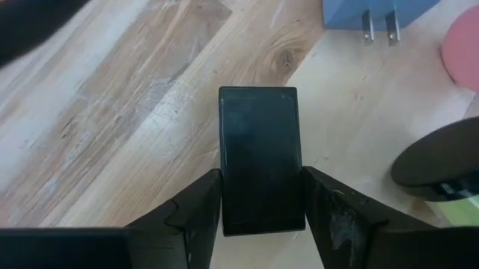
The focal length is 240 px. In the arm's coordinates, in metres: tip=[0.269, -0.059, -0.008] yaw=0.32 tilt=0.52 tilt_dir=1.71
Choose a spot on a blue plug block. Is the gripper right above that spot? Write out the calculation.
Blue plug block: pixel (374, 11)
Where the gripper would land: (263, 179)
Offset right in the image: about 0.052 m
Offset up in the image: about 0.079 m
Image right, in the arm's axes = (cos(yaw), sin(yaw)) = (cos(0.32), sin(0.32)) = (0.949, 0.315)
Image up, in the arm's axes = (-sin(yaw), cos(yaw)) = (-0.315, 0.949)
Move = offset right * image right + offset up * image up = 0.052 * (0.949, 0.315) + 0.079 * (-0.315, 0.949) = (0.024, 0.091) m
Target = tip + move = (0.269, -0.059) + (0.024, 0.091) = (0.293, 0.032) m
Distance to move = sqrt(0.024^2 + 0.091^2) = 0.094 m
Lined up (within 0.02 m)? 0.094 >= 0.02, so no
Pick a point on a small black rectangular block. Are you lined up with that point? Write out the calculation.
Small black rectangular block: pixel (260, 142)
Where the gripper would land: (263, 179)
Offset right in the image: about -0.002 m
Offset up in the image: about 0.015 m
Image right, in the arm's axes = (cos(yaw), sin(yaw)) = (cos(0.32), sin(0.32)) = (0.949, 0.315)
Image up, in the arm's axes = (-sin(yaw), cos(yaw)) = (-0.315, 0.949)
Move = offset right * image right + offset up * image up = -0.002 * (0.949, 0.315) + 0.015 * (-0.315, 0.949) = (-0.007, 0.014) m
Target = tip + move = (0.269, -0.059) + (-0.007, 0.014) = (0.262, -0.045) m
Distance to move = sqrt((-0.007)^2 + 0.014^2) = 0.016 m
Lined up (within 0.02 m)? 0.016 < 0.02, so yes
